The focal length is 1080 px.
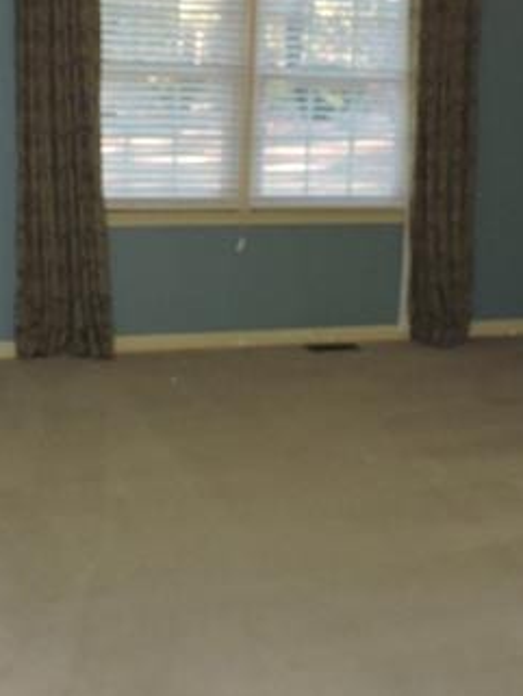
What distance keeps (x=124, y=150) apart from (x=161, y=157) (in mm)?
193

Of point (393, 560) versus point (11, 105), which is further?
point (11, 105)

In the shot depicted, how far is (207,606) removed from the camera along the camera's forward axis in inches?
124

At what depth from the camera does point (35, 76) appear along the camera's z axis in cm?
492

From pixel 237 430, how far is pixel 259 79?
1.89 m

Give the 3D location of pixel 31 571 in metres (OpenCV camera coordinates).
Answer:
(-0.69, 0.66, 3.29)

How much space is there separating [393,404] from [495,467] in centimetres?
77

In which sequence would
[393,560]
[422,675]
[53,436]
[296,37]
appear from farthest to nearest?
[296,37] → [53,436] → [393,560] → [422,675]

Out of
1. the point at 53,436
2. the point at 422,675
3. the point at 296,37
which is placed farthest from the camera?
the point at 296,37

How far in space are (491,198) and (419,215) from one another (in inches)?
21.2

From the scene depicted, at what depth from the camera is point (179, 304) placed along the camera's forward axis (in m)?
5.58

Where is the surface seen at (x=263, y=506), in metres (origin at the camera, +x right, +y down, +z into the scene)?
(0.01, 0.55, 3.83)

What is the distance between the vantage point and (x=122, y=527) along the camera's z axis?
3608 millimetres

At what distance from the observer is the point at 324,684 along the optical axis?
281 cm

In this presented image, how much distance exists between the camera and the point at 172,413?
4702mm

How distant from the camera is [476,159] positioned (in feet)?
19.3

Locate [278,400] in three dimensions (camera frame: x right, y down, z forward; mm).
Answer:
(78, 230, 4951)

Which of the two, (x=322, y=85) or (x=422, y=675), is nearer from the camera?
(x=422, y=675)

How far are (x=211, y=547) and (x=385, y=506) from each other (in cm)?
72

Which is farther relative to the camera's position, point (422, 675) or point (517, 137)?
point (517, 137)

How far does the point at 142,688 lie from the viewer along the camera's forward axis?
2.74m

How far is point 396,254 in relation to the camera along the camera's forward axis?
589 centimetres

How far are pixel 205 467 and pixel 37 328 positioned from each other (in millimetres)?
1541
